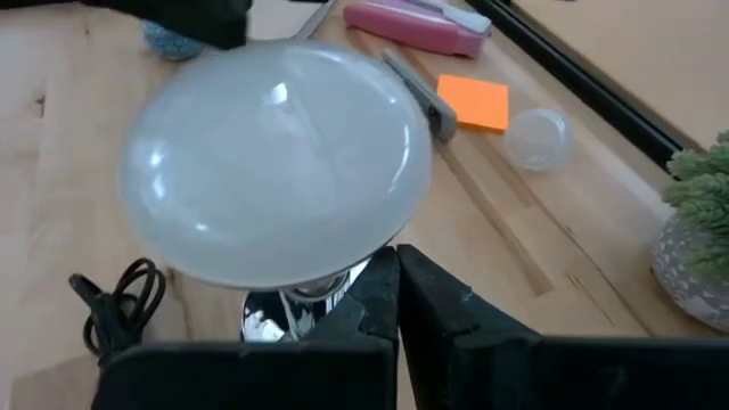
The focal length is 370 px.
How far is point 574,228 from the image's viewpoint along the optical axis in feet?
0.998

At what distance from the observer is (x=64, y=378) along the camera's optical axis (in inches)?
8.64

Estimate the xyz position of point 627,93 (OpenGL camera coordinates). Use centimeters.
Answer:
(30.4, 12.8, -42.5)

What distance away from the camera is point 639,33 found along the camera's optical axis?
0.511 metres

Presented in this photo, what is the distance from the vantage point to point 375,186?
106mm

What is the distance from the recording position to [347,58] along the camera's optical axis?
12.6cm

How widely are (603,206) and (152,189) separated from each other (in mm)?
344

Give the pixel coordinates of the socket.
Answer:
(299,313)

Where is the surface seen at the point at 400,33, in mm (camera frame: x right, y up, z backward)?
(43, 205, -442)

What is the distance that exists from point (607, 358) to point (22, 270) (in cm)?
34.7

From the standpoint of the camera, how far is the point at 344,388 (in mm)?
35

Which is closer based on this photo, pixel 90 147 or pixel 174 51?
pixel 90 147

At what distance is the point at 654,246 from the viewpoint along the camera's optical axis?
0.274 metres

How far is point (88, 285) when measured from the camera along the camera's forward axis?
0.245 metres

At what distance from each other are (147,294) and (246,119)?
190mm

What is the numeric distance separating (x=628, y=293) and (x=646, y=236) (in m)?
0.064

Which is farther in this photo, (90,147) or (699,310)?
(90,147)

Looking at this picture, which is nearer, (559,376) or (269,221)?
(559,376)
